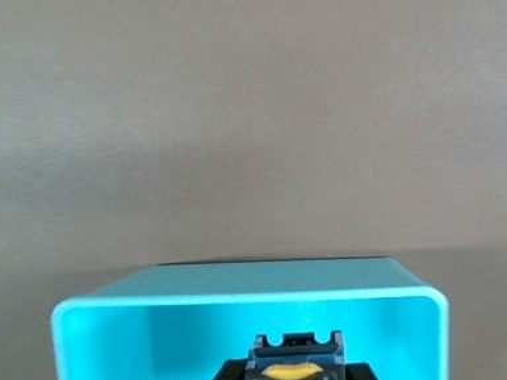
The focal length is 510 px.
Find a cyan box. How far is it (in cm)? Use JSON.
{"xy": [141, 343], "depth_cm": 25.0}
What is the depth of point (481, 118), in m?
0.25
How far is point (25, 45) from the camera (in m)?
0.24
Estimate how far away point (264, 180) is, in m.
0.25
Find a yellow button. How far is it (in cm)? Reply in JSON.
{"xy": [298, 372], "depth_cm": 13.7}
